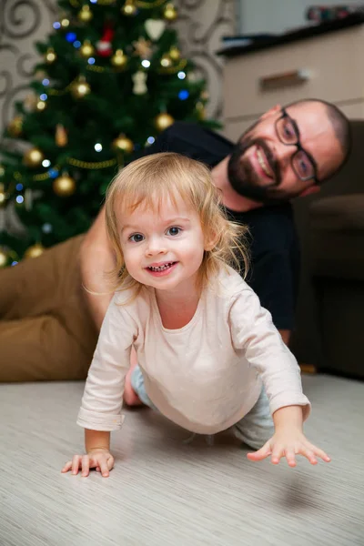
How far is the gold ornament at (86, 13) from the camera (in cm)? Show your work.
Edge pixels: (85, 4), (85, 21)
Actual size ≈ 6.6 cm
Apparent size = 21 - 4 = 17 px
Focal length ≈ 670 px
Distance from the camera = focal length × actual size / apparent size = 670 × 6.6 / 17 = 260.1 cm
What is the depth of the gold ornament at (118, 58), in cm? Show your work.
Edge pixels: (118, 49), (118, 67)
Actual size ≈ 6.7 cm
Apparent size = 67 - 49 = 18 px
Distance from the camera = focal length × actual size / apparent size = 670 × 6.7 / 18 = 249.4 cm
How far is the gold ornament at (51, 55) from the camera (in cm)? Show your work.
Edge pixels: (50, 47), (50, 63)
Actual size ≈ 6.0 cm
Apparent size = 63 - 47 = 16 px
Distance from the camera = focal length × actual size / apparent size = 670 × 6.0 / 16 = 251.2 cm
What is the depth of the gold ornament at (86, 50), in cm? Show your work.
Edge pixels: (86, 40), (87, 57)
Actual size ≈ 6.2 cm
Apparent size = √((87 - 86)² + (57 - 40)²) = 17 px
Distance from the camera = focal length × actual size / apparent size = 670 × 6.2 / 17 = 244.4 cm
